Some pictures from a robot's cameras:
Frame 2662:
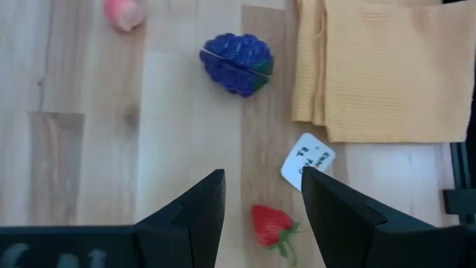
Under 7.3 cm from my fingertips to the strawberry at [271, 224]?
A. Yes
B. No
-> B
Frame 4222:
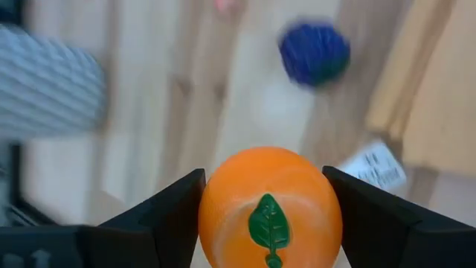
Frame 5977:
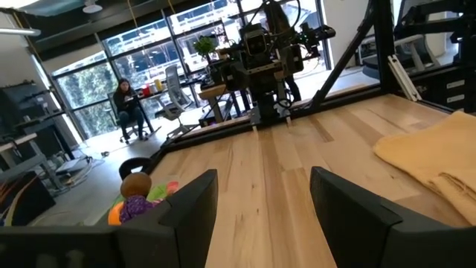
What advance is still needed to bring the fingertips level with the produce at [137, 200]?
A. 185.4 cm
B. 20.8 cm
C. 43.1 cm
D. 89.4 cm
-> B
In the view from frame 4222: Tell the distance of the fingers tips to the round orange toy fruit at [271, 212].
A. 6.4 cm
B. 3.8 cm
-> B
